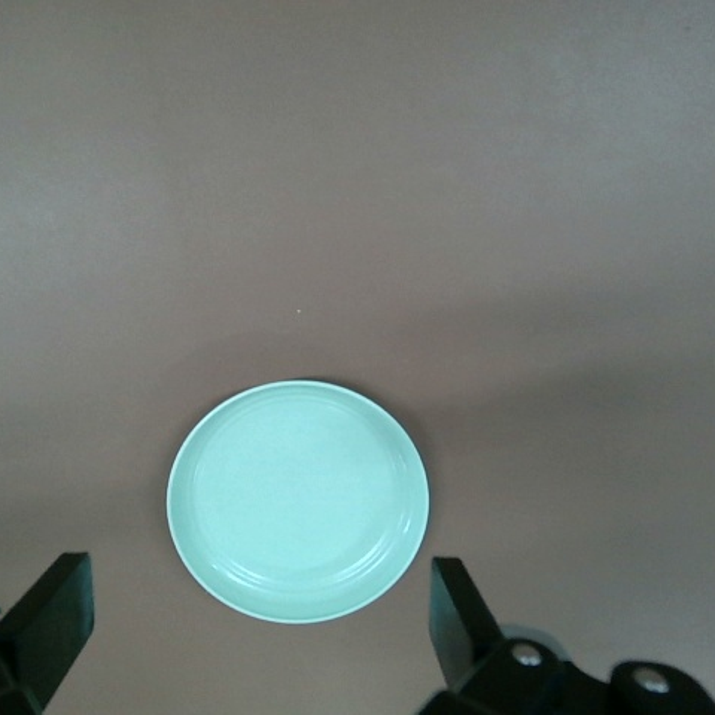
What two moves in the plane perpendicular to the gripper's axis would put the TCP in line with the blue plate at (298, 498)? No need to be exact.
Shift 1 cm to the right and 8 cm down.

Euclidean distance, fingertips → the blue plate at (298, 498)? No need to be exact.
My estimate: 30 cm.

